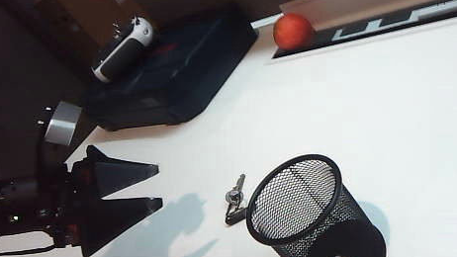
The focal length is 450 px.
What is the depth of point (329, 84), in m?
0.663
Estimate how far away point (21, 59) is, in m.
3.017
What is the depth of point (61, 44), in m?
3.197
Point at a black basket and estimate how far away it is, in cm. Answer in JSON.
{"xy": [304, 214], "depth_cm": 41.9}
